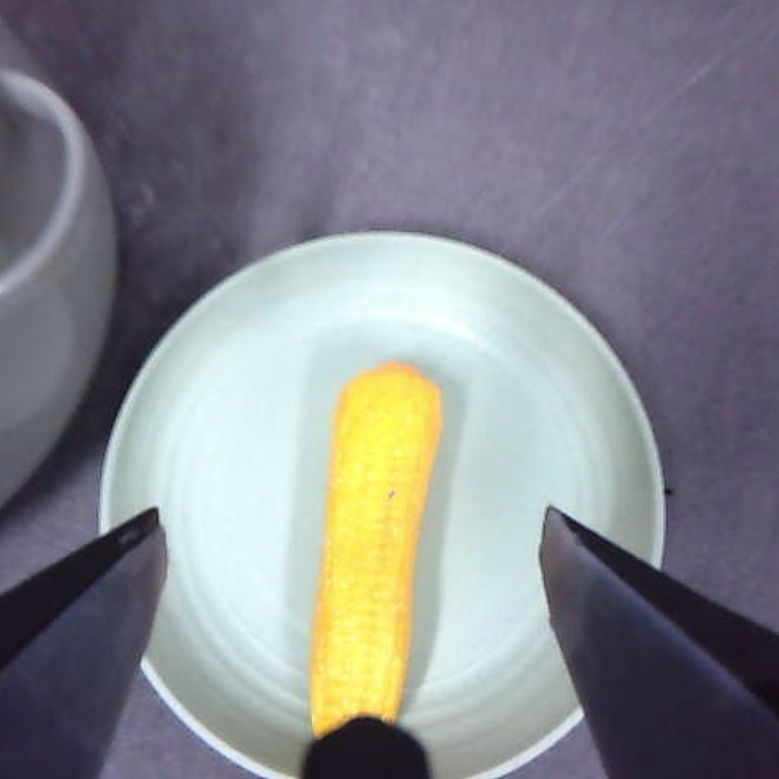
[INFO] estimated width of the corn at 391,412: 30 mm
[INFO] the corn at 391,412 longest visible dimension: 122 mm
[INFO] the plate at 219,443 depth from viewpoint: 295 mm
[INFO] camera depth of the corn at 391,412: 257 mm
